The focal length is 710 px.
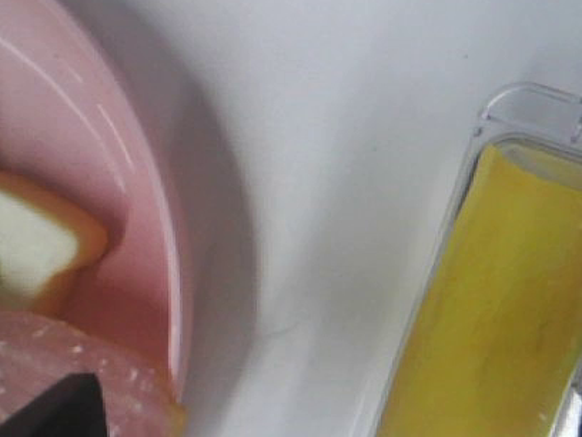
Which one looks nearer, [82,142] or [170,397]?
[170,397]

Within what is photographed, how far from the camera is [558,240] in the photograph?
0.18 meters

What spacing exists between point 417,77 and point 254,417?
0.11 metres

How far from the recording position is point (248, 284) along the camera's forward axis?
0.21m

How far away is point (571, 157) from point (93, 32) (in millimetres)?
134

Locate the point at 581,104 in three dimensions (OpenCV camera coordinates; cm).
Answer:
(7.8, -3.0, 18.9)

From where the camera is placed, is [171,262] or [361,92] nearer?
[171,262]

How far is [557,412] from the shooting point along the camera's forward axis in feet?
0.64

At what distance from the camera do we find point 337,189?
0.657 ft

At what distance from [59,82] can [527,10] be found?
12.8 cm

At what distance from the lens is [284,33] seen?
19.9 cm

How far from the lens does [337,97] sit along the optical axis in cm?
19.8

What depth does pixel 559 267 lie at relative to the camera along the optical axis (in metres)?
0.18

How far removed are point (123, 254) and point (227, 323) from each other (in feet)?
0.12

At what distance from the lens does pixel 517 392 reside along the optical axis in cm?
18.6

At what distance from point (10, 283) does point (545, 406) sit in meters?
0.15

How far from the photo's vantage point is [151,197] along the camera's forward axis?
0.630 feet

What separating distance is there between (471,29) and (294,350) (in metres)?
0.10

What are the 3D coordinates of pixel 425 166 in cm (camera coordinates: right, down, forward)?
(3.8, -1.5, 19.6)

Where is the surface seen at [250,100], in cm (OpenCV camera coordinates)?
(-1.1, -3.3, 20.2)
